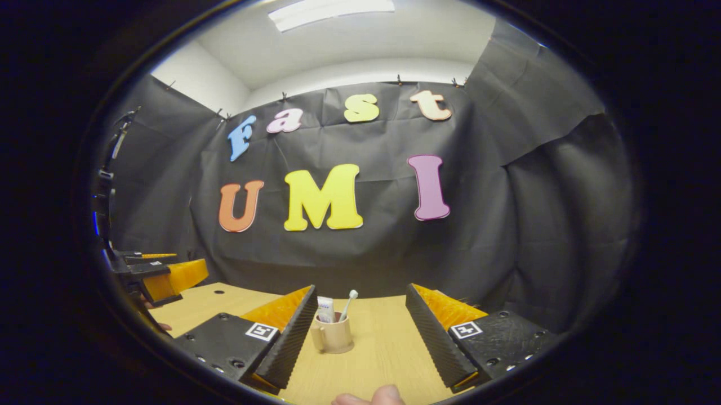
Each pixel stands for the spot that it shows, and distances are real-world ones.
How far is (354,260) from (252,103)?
232.4 cm

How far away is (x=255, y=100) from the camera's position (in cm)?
155.0

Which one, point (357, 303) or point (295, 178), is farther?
point (295, 178)

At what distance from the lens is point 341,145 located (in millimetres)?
833

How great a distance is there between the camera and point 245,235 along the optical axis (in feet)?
2.486

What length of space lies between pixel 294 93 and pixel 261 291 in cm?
144.6

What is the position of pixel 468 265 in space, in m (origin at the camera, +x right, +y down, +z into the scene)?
(0.433, 0.267, 0.605)

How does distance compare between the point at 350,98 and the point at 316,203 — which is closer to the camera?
the point at 316,203

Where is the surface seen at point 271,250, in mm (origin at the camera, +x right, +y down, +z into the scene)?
(-408, 218, 719)

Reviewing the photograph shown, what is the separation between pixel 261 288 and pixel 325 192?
2.006 ft

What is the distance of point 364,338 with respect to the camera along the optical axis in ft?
1.132

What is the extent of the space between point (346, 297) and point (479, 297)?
0.577 m

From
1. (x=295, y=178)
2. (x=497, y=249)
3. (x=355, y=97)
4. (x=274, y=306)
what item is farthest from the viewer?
(x=355, y=97)

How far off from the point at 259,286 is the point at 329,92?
1342 millimetres

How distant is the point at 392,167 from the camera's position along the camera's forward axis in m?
0.744

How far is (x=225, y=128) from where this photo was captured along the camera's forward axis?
1.031 metres

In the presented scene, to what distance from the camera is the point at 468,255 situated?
0.615 meters

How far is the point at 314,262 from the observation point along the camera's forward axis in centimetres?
69.1

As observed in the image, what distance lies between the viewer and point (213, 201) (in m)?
0.865

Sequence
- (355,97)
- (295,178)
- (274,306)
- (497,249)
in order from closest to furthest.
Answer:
(274,306) < (497,249) < (295,178) < (355,97)

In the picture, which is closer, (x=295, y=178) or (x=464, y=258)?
(x=464, y=258)

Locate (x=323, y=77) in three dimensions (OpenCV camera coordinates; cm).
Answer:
(-42.7, -163.3, 144.5)

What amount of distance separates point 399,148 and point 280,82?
2057mm
